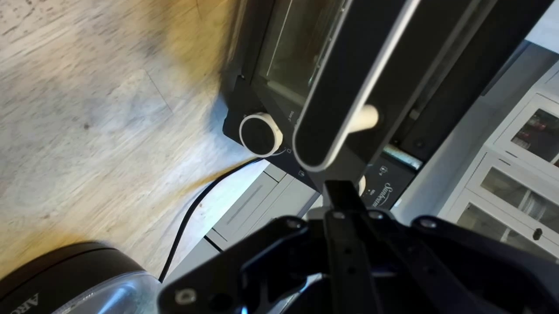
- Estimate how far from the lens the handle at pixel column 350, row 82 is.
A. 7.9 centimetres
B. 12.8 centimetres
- B
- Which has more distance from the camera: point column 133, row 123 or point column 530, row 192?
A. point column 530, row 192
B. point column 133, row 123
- A
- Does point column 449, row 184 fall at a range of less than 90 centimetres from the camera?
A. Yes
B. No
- B
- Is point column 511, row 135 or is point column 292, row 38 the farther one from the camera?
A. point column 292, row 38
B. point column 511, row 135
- B
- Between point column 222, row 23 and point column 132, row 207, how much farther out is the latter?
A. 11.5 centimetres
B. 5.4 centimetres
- B
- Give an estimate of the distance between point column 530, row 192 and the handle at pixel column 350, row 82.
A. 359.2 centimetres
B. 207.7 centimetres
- B
